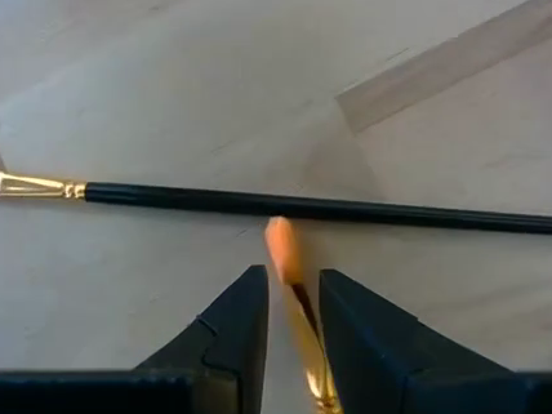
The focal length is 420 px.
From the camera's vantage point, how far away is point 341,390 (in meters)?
0.09

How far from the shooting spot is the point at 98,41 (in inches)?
4.67

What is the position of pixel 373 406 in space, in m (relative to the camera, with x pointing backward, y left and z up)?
(-0.070, -0.016, -0.034)

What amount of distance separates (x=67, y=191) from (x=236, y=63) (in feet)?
0.20

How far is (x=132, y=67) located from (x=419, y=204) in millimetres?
89

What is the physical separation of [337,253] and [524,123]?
59 millimetres

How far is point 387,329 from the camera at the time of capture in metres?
0.07

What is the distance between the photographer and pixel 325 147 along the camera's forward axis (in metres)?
0.12

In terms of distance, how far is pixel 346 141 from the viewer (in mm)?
114

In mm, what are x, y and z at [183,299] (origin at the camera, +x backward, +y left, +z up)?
(-117, 26, -26)

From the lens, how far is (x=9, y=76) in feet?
0.39

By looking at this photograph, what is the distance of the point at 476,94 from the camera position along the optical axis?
0.370 ft

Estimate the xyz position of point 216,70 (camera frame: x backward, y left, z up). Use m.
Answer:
(-0.117, 0.017, 0.038)

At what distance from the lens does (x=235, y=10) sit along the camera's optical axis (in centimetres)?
11.6

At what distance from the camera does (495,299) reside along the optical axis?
112 millimetres

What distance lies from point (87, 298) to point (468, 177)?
4.39 inches

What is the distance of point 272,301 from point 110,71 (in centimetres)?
8.0

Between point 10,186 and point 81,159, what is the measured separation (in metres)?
0.02

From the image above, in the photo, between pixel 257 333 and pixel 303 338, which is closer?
pixel 257 333

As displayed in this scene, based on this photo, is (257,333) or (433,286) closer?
(257,333)
